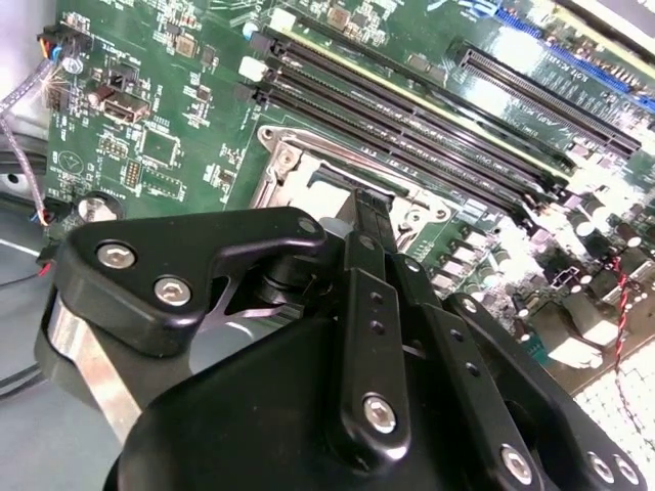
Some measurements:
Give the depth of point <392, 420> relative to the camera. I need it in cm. 6 cm
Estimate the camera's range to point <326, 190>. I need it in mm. 192 mm
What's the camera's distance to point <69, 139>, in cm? 19 cm
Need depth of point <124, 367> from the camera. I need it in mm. 68 mm
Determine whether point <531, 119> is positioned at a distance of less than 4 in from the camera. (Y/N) N
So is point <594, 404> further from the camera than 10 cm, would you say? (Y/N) Y
